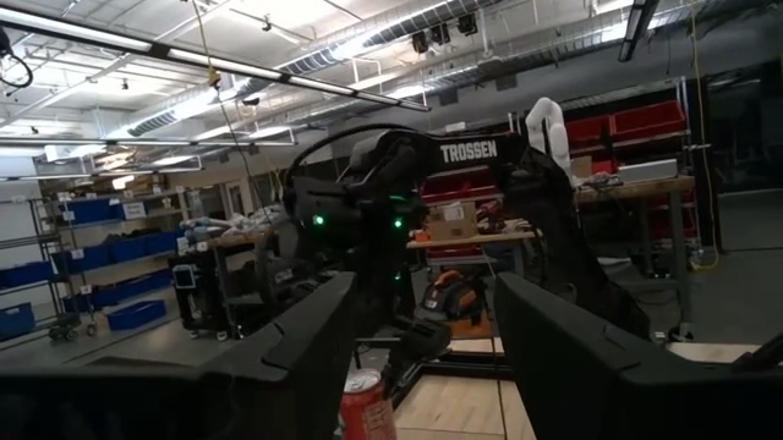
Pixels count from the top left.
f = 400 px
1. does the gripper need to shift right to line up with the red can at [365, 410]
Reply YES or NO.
NO
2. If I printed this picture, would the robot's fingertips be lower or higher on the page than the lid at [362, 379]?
In the picture, the robot's fingertips appear higher than the lid at [362, 379].
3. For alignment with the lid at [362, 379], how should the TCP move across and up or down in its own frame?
Shift 4.9 centimetres to the left and 28.0 centimetres down.
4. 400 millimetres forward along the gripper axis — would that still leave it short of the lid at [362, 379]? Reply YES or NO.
NO
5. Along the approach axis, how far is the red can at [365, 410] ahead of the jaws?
24.9 centimetres ahead.
